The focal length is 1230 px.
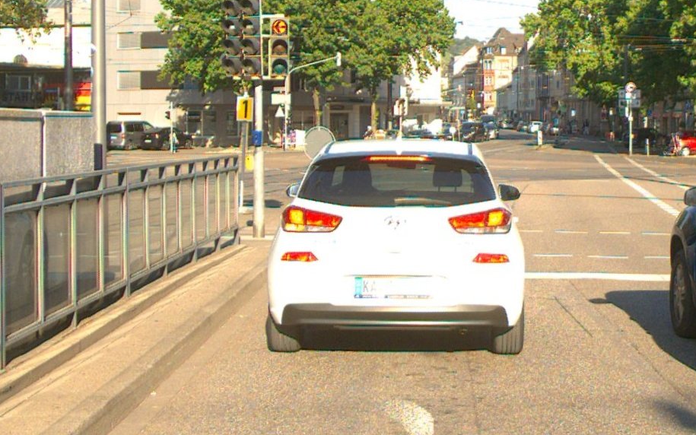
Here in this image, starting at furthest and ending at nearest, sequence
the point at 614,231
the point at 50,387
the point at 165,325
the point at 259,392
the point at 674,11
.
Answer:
the point at 674,11 > the point at 614,231 > the point at 165,325 > the point at 259,392 > the point at 50,387

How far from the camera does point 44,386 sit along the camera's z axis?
675 centimetres

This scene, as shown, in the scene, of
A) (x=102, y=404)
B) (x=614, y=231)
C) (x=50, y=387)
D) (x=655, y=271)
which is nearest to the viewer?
(x=102, y=404)

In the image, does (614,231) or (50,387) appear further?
(614,231)

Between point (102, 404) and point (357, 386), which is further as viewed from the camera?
point (357, 386)

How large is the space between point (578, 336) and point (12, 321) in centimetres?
426

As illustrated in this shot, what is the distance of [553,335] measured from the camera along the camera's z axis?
945 centimetres

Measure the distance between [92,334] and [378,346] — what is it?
1.94 metres

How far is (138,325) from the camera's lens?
29.7ft

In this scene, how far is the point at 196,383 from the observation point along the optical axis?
7.65 meters

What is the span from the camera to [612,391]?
7.26 m

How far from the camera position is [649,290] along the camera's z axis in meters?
12.2

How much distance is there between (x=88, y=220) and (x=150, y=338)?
91 centimetres

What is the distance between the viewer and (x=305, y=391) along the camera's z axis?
772cm

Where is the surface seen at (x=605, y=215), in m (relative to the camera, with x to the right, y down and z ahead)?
(4.98, -0.02, 23.59)

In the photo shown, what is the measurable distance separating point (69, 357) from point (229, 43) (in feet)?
243

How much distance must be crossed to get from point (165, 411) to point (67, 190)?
6.26 ft

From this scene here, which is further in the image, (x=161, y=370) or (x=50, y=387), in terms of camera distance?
(x=161, y=370)

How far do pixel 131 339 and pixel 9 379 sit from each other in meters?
1.80

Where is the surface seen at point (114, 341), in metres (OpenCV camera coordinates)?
(-1.54, 0.77, 8.37)

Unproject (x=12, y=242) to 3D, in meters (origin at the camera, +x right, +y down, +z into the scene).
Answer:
(-1.90, 0.13, 7.22)

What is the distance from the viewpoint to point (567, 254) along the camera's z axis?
15789mm

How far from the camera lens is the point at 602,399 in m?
7.20
